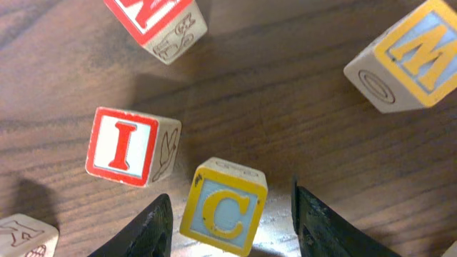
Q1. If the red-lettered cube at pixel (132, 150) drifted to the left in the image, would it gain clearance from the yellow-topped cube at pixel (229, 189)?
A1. Yes.

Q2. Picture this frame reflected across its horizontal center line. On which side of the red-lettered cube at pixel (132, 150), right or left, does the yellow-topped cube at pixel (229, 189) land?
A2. Right.

